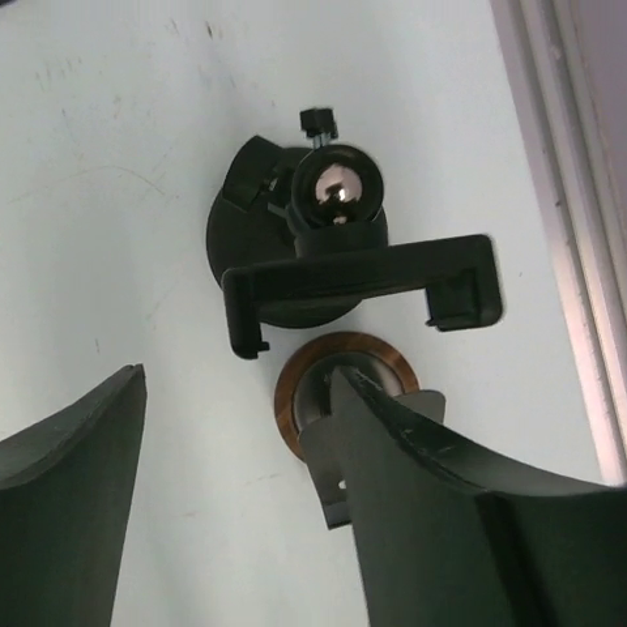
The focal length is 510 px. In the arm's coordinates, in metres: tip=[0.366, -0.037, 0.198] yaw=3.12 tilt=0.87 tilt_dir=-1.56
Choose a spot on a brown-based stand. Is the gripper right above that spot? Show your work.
Brown-based stand: at (299, 399)
Spot straight below the gripper: (255, 339)
Gap right in the image ≈ 0.028 m
Gap up in the image ≈ -0.037 m
Image right, in the arm's axes = (cos(yaw), sin(yaw)) = (cos(3.12), sin(3.12)) = (-1.000, 0.022)
Image up, in the arm's axes = (-sin(yaw), cos(yaw)) = (-0.022, -1.000)
Move = gap right × image right + gap up × image up = 0.028 × (-1.000, 0.022) + (-0.037) × (-0.022, -1.000) = (-0.027, 0.038) m
Target = tip + move = (0.366, -0.037) + (-0.027, 0.038) = (0.339, 0.001) m
Length of the move = √((-0.027)² + 0.038²) = 0.047 m
Lined up (within 0.02 m)? 0.047 ≥ 0.02, so no
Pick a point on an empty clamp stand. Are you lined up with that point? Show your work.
Empty clamp stand: at (340, 281)
Spot straight below the gripper: (255, 339)
Gap right in the image ≈ 0.032 m
Gap up in the image ≈ 0.028 m
Image right, in the arm's axes = (cos(yaw), sin(yaw)) = (cos(3.12), sin(3.12)) = (-1.000, 0.022)
Image up, in the arm's axes = (-sin(yaw), cos(yaw)) = (-0.022, -1.000)
Move = gap right × image right + gap up × image up = 0.032 × (-1.000, 0.022) + 0.028 × (-0.022, -1.000) = (-0.033, -0.027) m
Target = tip + move = (0.366, -0.037) + (-0.033, -0.027) = (0.333, -0.064) m
Length of the move = √((-0.033)² + (-0.027)²) = 0.043 m
Lined up (within 0.02 m)? 0.043 ≥ 0.02, so no
